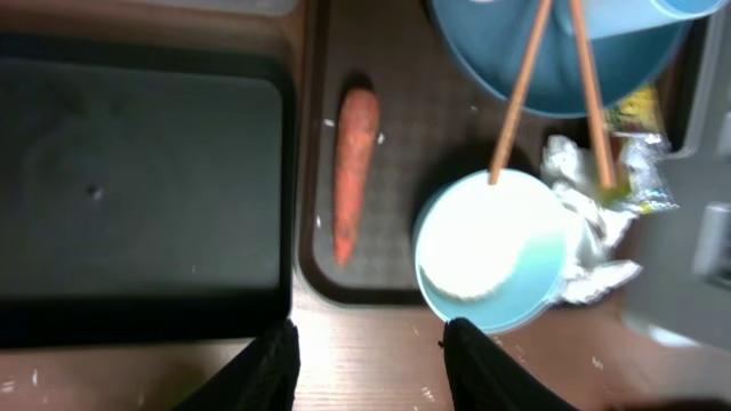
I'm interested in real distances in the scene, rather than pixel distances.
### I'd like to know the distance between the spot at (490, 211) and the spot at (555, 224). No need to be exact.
Roughly 5 centimeters in a straight line.

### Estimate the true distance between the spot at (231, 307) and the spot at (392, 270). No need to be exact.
Approximately 13 centimeters.

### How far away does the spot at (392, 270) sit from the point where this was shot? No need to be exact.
It's about 30 centimeters away.

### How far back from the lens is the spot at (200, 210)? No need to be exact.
It's roughly 26 centimeters from the lens.

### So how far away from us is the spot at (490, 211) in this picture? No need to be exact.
I'd say 30 centimeters.

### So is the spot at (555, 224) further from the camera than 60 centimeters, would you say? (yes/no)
No

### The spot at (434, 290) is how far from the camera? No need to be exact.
It's roughly 29 centimeters from the lens.

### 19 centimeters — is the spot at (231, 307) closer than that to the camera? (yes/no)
No

